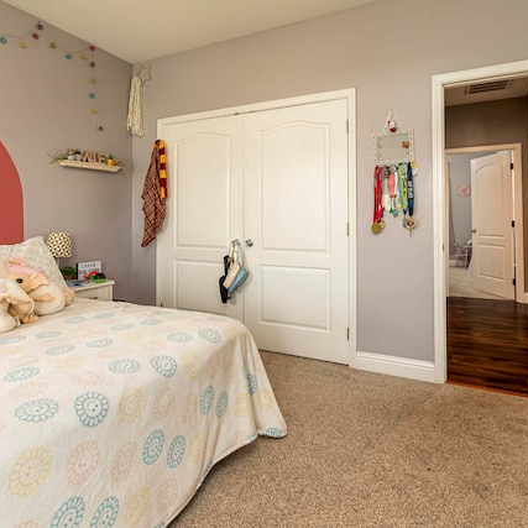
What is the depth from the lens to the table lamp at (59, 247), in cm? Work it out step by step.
Edges: (60, 231), (60, 267)
Actual size across the view ≈ 27.3 cm
Size in pixels = 267 - 231 = 36 px
Focal length ≈ 370 px
Depth = focal length × actual size / size in pixels = 370 × 27.3 / 36 = 280.6 cm
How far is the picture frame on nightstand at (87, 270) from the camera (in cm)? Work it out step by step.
Edges: (76, 269), (102, 269)
Actual size across the view ≈ 22.4 cm
Size in pixels = 102 - 76 = 26 px
Depth = focal length × actual size / size in pixels = 370 × 22.4 / 26 = 318.8 cm
